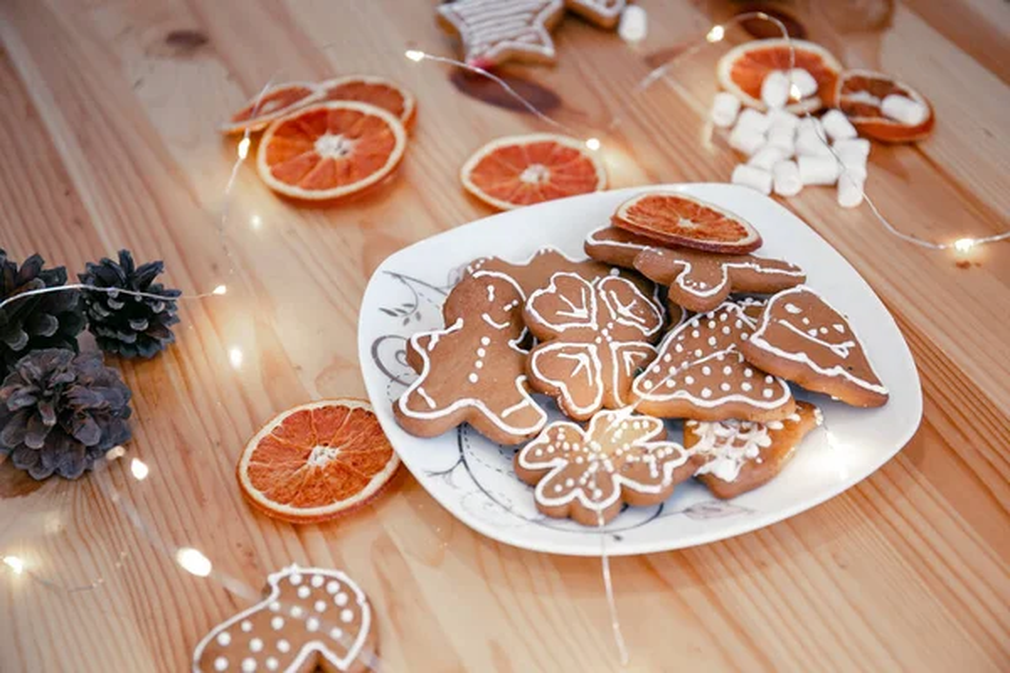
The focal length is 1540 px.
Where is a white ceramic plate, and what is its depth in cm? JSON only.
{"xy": [692, 503], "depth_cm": 64.9}
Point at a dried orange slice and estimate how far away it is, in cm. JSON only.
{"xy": [317, 461], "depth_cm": 68.2}
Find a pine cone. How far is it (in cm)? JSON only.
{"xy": [128, 310], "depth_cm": 72.2}
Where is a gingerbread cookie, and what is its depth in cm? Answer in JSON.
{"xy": [473, 367], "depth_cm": 67.5}
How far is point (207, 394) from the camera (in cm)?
72.2
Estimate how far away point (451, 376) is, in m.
0.671
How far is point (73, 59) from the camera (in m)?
0.896
